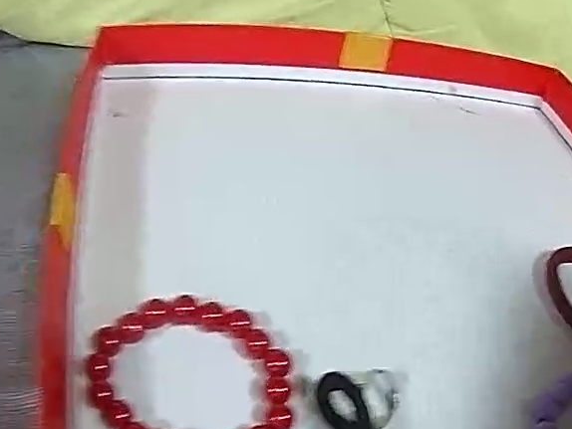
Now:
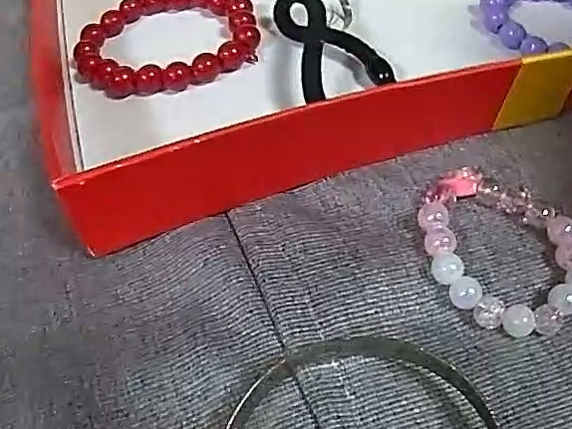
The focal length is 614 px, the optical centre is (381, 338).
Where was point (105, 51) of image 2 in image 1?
[119, 374]
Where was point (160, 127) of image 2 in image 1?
out of view
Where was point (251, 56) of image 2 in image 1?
out of view
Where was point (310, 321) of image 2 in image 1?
out of view
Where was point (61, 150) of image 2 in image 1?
out of view
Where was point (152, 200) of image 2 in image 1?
out of view
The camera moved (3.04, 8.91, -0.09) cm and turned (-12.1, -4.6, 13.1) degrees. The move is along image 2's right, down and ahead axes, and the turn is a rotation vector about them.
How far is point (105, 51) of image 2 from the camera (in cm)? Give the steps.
Same point in image 1: (119, 374)
Lens distortion: too large to triangulate
Depth ≈ 18.5 cm
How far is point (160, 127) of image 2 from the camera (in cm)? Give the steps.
Same point in image 1: out of view, so can't triangulate
Depth ≈ 16.8 cm
